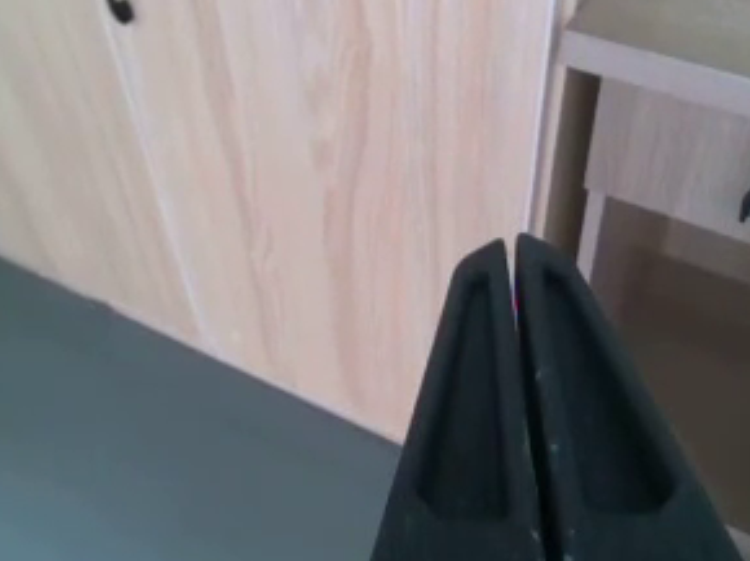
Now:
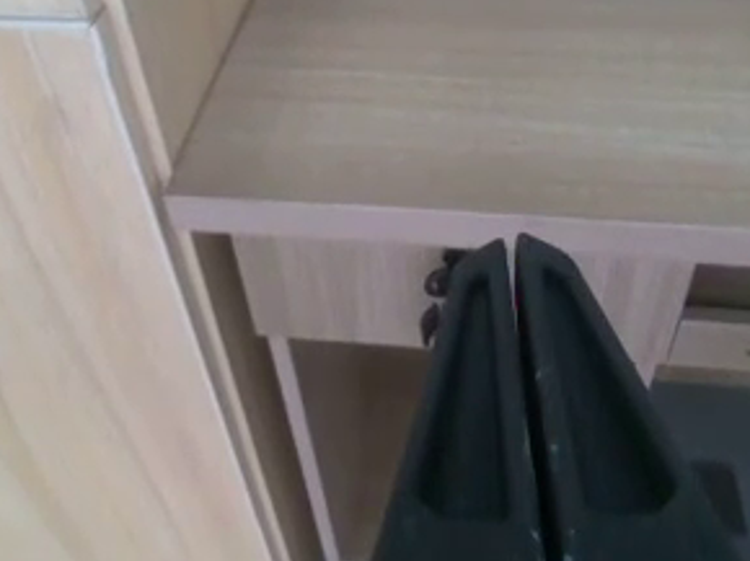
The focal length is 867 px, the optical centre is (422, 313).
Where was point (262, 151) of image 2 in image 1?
[652, 17]
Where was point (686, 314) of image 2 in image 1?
out of view
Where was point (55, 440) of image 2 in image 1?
[377, 245]
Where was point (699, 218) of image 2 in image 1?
out of view
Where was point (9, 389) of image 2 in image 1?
[361, 185]
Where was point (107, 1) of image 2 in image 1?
out of view
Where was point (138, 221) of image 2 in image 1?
[533, 49]
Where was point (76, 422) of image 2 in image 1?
[401, 232]
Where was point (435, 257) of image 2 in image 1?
out of view
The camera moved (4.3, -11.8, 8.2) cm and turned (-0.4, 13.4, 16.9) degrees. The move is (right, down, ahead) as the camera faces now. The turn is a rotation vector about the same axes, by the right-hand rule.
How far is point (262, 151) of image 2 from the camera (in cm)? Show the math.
Match in image 1: (652, 17)
Lens distortion: small
Without the rotation = (652, 17) rotated by (0.4, -13.4, -16.9) degrees = (353, -7)
Disparity in y = -7 − 151 = -158 px
Pixels from centre = -7 − 313 = -320 px
Depth = (focal length × move down − pixels from centre × move ahead) / disparity = (867 × (-11.8) − (-320) × 8.2) / (-158) = (-10230.6 − (-2624)) / (-158) = -7606.6 / (-158) = 48.1 cm
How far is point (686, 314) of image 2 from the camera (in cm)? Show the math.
Match in image 1: out of view, so can't triangulate
Depth by eye ≈ 51.3 cm
